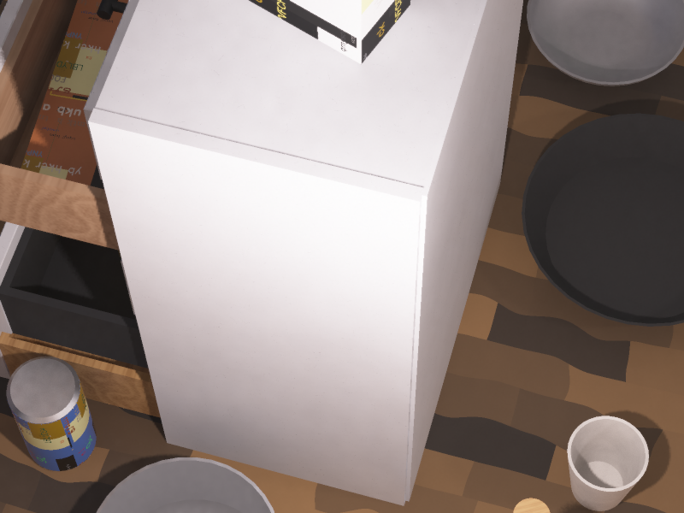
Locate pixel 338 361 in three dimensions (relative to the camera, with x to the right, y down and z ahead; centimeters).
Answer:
(-0.3, 8.4, 149.1)

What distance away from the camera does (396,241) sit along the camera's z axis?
1289 millimetres

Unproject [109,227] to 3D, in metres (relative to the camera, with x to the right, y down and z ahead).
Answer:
(-0.180, -0.023, 1.440)

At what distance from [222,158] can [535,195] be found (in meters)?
0.657

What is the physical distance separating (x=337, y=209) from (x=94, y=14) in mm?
371

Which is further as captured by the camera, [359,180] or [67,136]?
[67,136]

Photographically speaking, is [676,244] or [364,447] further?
[676,244]

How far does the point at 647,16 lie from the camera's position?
198.2 cm

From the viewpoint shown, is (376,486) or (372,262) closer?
(372,262)

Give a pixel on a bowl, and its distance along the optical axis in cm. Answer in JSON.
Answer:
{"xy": [608, 37], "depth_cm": 197.5}

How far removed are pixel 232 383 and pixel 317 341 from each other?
0.495ft

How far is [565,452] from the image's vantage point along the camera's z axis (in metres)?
1.757

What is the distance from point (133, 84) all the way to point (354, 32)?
0.514 feet

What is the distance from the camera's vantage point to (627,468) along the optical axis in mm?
1721

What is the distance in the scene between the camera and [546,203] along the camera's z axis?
187.2 centimetres

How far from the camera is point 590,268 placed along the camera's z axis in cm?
184.5

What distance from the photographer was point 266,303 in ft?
4.707

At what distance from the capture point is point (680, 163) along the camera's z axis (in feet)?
6.219
